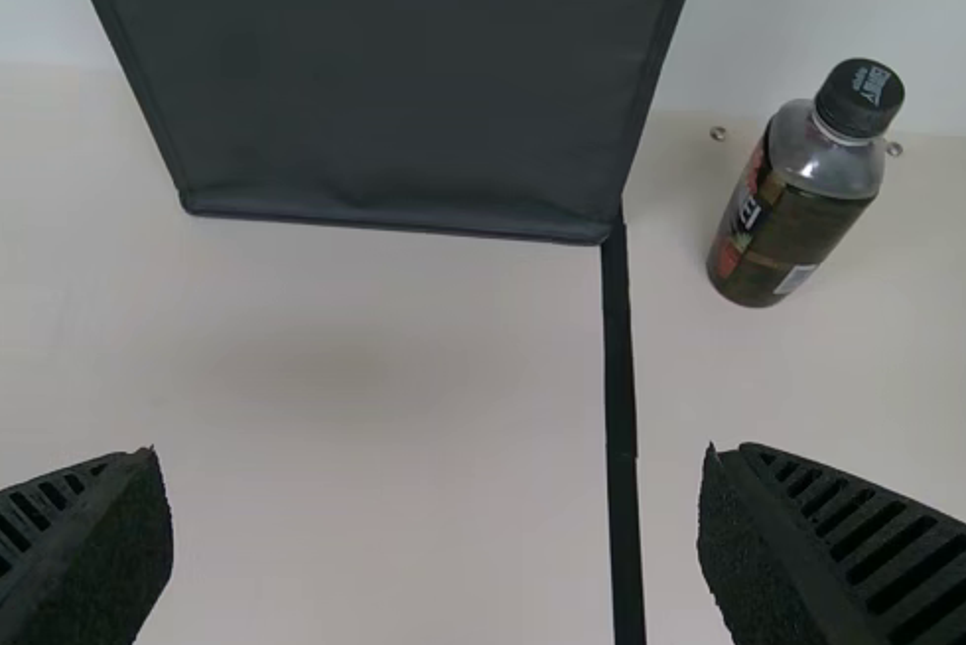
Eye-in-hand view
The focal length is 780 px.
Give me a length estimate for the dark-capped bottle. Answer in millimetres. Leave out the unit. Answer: 165
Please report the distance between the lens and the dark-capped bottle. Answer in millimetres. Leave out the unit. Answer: 431
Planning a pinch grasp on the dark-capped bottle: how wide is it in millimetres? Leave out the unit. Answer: 70
